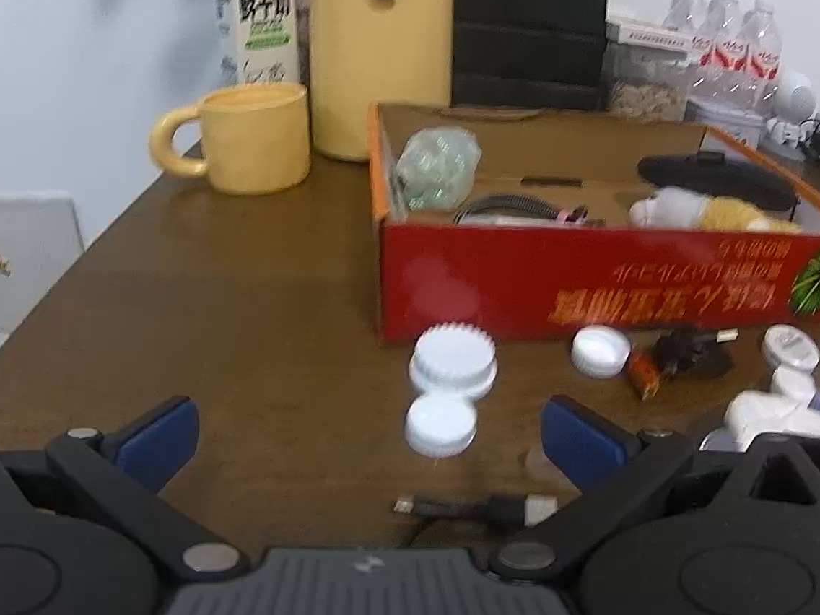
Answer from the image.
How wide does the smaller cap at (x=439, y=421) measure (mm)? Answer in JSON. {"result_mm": 29}
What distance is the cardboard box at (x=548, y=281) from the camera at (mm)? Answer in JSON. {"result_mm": 251}
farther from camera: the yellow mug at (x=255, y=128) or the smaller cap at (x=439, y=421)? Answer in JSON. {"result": "yellow mug"}
